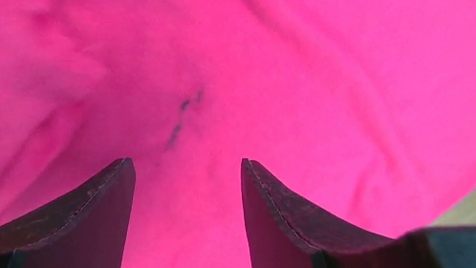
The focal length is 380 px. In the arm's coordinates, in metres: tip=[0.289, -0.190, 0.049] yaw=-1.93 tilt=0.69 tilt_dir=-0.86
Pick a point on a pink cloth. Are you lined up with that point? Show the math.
Pink cloth: pixel (323, 28)
Spot straight below the gripper: (162, 138)
Gap right in the image ≈ 0.089 m
Gap up in the image ≈ 0.050 m
Image right, in the arm's axes = (cos(yaw), sin(yaw)) = (cos(-1.93), sin(-1.93)) = (-0.352, -0.936)
Image up, in the arm's axes = (-sin(yaw), cos(yaw)) = (0.936, -0.352)
Move = gap right * image right + gap up * image up = 0.089 * (-0.352, -0.936) + 0.050 * (0.936, -0.352) = (0.015, -0.101) m
Goal = tip + move = (0.289, -0.190) + (0.015, -0.101) = (0.304, -0.291) m
Length of the move = sqrt(0.015^2 + (-0.101)^2) = 0.102 m
Lined up (within 0.02 m)? 0.102 >= 0.02, so no
